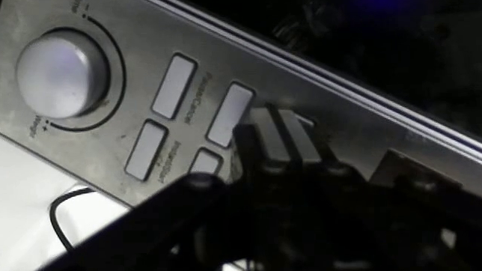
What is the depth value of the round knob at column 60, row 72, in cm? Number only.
19.0
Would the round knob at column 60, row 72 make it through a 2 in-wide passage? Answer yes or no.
Yes.
